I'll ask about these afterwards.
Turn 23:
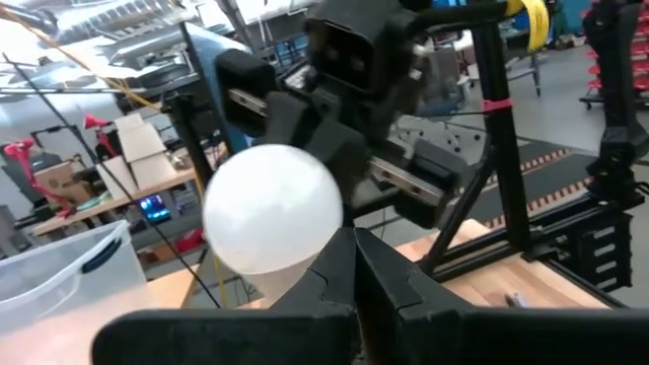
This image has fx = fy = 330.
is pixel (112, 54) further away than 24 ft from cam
no
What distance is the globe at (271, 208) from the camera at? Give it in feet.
0.4 ft
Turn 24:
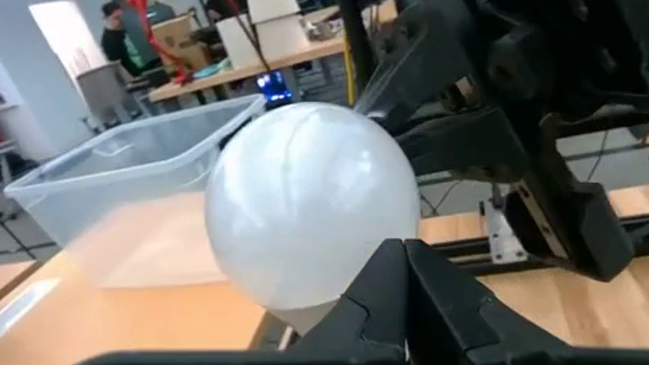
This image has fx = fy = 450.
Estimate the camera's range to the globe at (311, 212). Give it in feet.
0.4 ft
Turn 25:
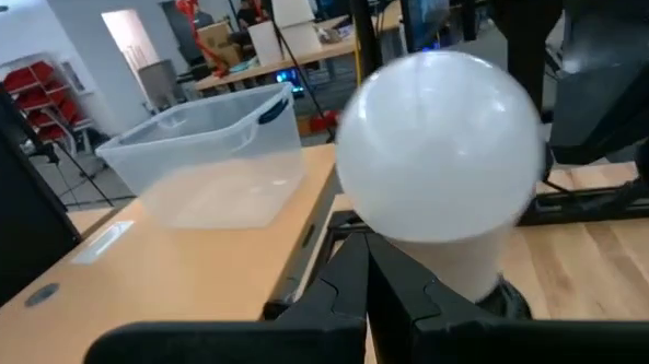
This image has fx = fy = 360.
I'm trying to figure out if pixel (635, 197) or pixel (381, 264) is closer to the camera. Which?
pixel (381, 264)
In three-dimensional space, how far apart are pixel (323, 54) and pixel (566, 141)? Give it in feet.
7.6 ft
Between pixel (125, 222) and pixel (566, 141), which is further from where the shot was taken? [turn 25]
pixel (125, 222)
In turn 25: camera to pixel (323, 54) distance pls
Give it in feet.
7.5 ft
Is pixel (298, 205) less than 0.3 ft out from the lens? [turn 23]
no
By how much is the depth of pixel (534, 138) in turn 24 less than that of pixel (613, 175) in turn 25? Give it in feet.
1.7 ft
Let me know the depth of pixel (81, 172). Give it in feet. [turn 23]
7.1 ft
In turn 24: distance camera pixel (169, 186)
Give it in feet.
2.6 ft
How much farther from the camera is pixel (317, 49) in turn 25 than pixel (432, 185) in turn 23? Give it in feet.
7.1 ft
